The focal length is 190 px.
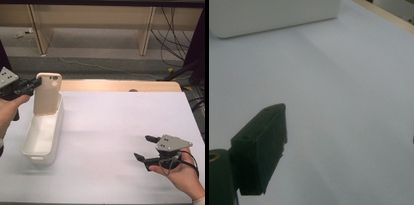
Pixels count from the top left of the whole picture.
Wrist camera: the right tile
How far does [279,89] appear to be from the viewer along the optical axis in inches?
10.21

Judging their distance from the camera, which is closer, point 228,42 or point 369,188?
point 369,188

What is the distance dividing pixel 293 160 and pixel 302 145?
18 millimetres

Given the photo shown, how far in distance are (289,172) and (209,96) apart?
0.145m

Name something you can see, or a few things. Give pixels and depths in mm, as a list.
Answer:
- bin (268,13): 341 mm

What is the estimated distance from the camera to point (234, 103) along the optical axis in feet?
0.789

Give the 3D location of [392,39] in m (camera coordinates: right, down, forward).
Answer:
(0.169, -0.132, 0.371)

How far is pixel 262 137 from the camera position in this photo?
73 mm

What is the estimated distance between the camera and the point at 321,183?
0.174m

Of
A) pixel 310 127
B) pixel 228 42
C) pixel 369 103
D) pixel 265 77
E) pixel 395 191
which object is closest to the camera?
pixel 395 191

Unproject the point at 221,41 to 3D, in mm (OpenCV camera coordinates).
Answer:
(-151, -104, 334)

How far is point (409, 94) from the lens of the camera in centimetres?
25.9

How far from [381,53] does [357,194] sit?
10.12 inches

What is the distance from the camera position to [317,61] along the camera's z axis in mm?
307

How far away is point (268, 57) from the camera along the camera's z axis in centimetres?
30.9

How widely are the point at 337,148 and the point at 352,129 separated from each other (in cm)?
3.1

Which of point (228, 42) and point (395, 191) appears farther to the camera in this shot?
point (228, 42)

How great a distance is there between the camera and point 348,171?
0.181m
